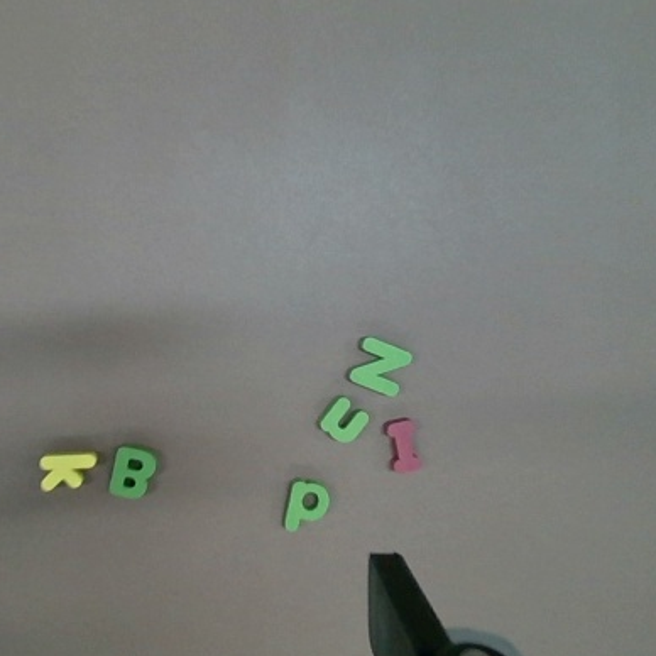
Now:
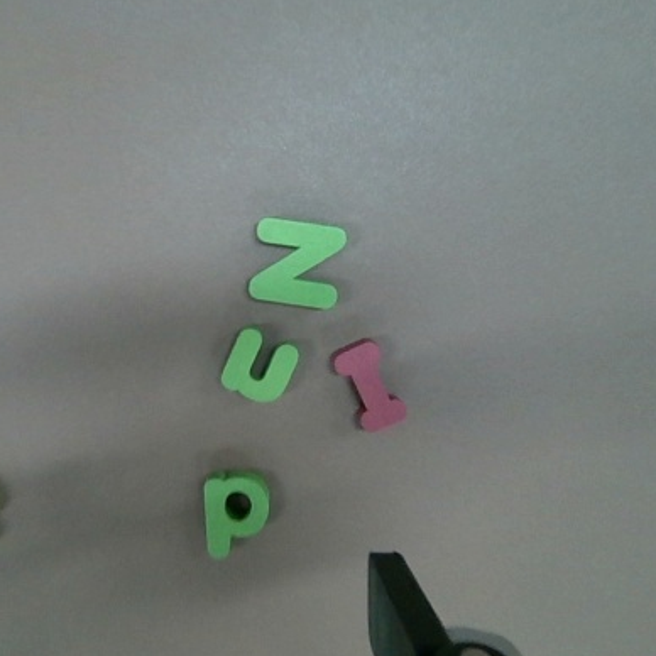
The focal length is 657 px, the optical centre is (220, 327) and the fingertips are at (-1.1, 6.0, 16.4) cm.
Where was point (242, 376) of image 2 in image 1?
[333, 424]
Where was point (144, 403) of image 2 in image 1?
[268, 426]
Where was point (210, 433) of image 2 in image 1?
[304, 453]
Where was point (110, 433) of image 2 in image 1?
[242, 441]
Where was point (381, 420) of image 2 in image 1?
[405, 467]
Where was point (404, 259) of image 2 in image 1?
[440, 377]
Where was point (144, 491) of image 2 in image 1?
[253, 480]
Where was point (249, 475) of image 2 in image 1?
[321, 484]
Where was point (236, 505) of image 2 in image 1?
[308, 500]
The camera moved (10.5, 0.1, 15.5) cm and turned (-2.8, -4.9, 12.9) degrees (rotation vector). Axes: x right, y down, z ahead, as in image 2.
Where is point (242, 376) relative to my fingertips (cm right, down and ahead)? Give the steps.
In image 1: (333, 424)
Lens distortion: small
Without the rotation = (333, 424) rotated by (2.8, 4.9, -12.9) degrees = (406, 359)
Shift in x = 406 - 242 = 164 px
Pixels from centre = 406 - 220 = 186 px
Depth = (focal length * move right - pixels from centre * move ahead) / shift = (657 * 10.5 - 186 * 15.5) / 164 = (6898.5 - 2883) / 164 = 4015.5 / 164 = 24.5 cm
Right of the camera = (x - centre x) * depth / focal length = (242 - 220) * 24.5 / 657 = 0.8 cm
Down from the camera = (y - centre y) * depth / focal length = (376 - 327) * 24.5 / 657 = 1.8 cm
Offset = (right, down, depth) - fingertips = (0.8, 1.8, 24.5) - (-1.1, 6.0, 16.4) = (1.9, -4.2, 8.1) cm
Would the fingertips close on that exact spot? no
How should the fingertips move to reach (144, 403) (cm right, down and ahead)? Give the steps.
In image 1: (268, 426)
Lens distortion: small
Without the rotation = (268, 426) rotated by (2.8, 4.9, -12.9) degrees = (342, 375)
Shift in x = 342 - 144 = 198 px
Pixels from centre = 342 - 220 = 122 px
Depth = (focal length * move right - pixels from centre * move ahead) / shift = (657 * 10.5 - 122 * 15.5) / 198 = (6898.5 - 1891) / 198 = 5007.5 / 198 = 25.3 cm
Right of the camera = (x - centre x) * depth / focal length = (144 - 220) * 25.3 / 657 = -2.9 cm
Down from the camera = (y - centre y) * depth / focal length = (403 - 327) * 25.3 / 657 = 2.9 cm
Offset = (right, down, depth) - fingertips = (-2.9, 2.9, 25.3) - (-1.1, 6.0, 16.4) = (-1.8, -3.1, 8.9) cm
Would the fingertips close on that exact spot? no
